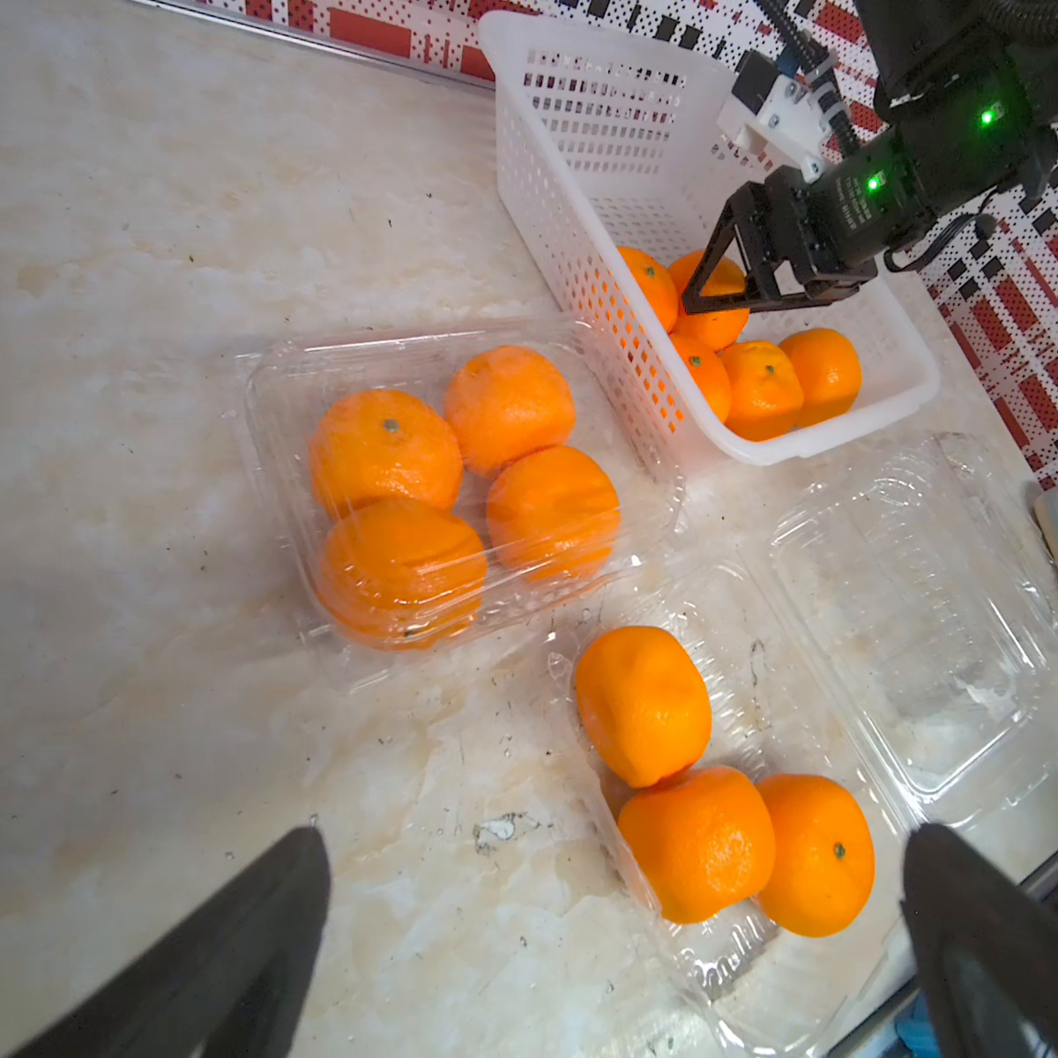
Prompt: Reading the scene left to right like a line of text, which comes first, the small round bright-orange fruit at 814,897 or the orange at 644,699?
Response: the orange

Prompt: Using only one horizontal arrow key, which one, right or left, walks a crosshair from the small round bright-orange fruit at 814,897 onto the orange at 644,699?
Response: left

